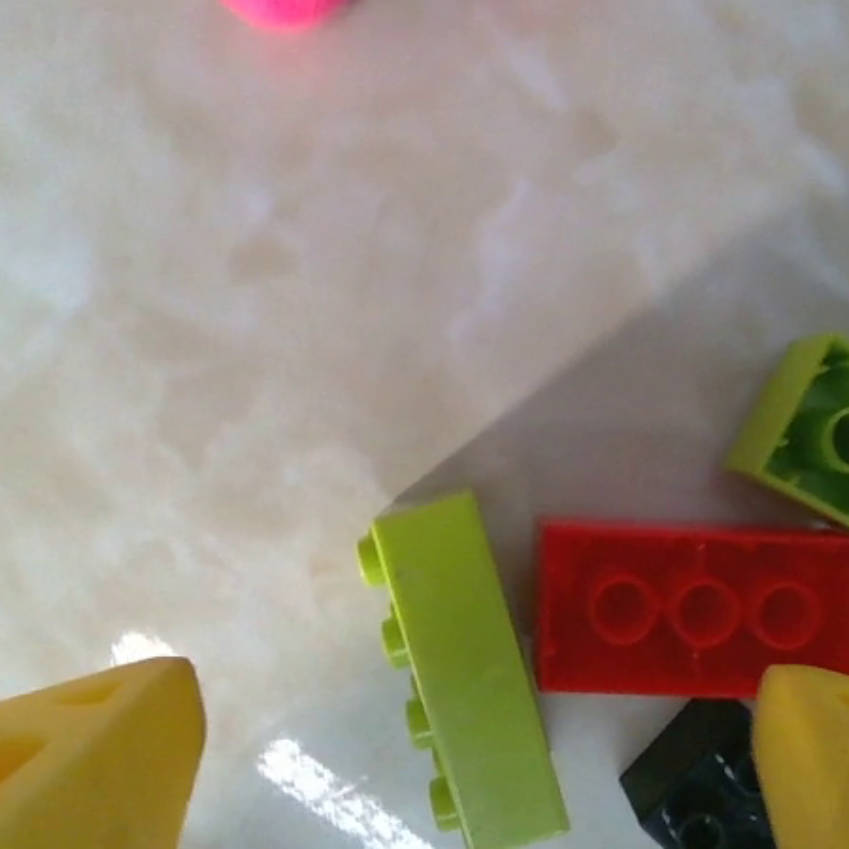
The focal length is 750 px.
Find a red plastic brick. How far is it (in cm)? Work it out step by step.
Location: (704, 608)
Endpoints: (699, 695), (706, 529)
Size in the image = √((706 − 699)² + (695 − 529)²) = 166 px
Real size ≈ 3.3 cm
Distance = focal length × real size / size in the image = 750 × 3.3 / 166 = 14.9 cm
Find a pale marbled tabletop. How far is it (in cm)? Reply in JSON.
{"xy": [165, 348], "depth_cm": 16.2}
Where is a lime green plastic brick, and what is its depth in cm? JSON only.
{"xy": [461, 674], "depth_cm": 13.1}
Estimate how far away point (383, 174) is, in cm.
16.3
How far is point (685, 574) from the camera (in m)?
0.14
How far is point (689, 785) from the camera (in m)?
0.14
